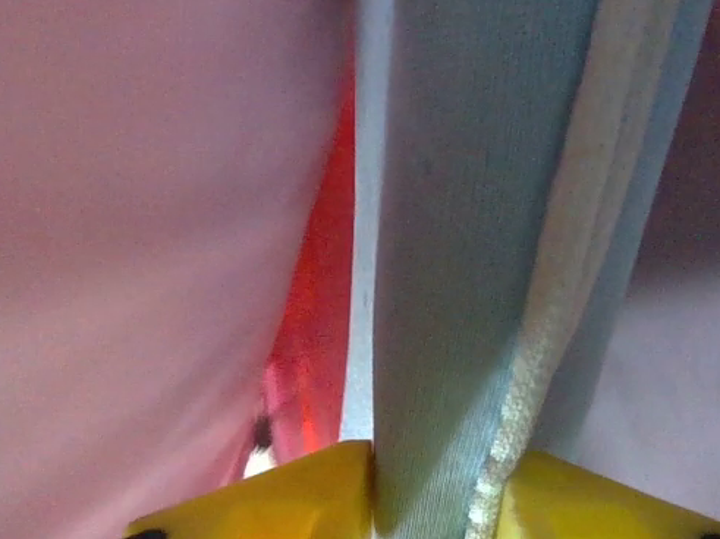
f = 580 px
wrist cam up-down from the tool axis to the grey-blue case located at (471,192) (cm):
4.7 up
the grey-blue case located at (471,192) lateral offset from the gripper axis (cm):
0.5 right
